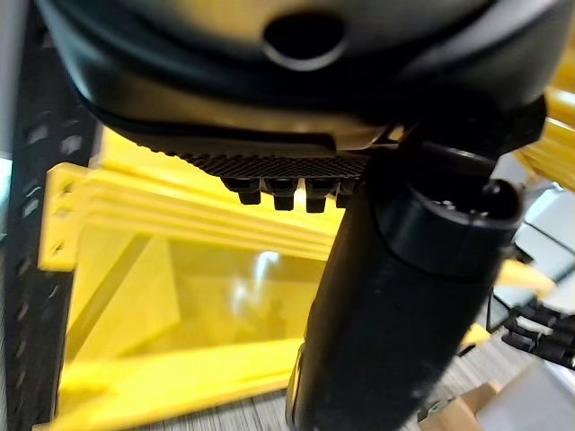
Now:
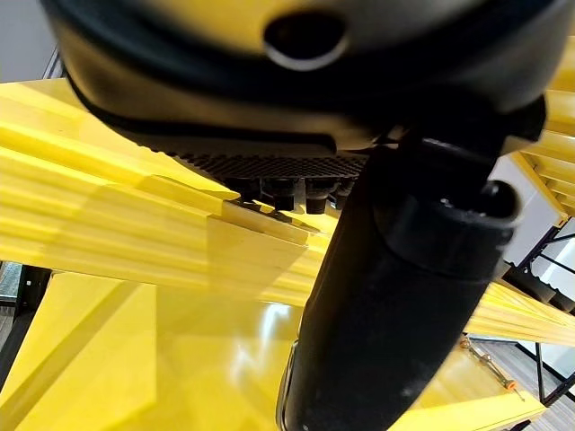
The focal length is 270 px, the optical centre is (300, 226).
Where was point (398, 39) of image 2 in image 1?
on the gripper
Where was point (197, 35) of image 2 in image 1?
on the gripper
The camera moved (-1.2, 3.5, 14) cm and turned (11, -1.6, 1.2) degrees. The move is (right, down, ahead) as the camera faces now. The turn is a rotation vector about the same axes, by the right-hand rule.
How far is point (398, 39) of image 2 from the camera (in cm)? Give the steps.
In image 1: it moves with the camera, so can't triangulate
Depth by eye ≈ 4.8 cm
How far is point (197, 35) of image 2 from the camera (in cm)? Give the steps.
In image 1: it moves with the camera, so can't triangulate
Depth by eye ≈ 4.7 cm
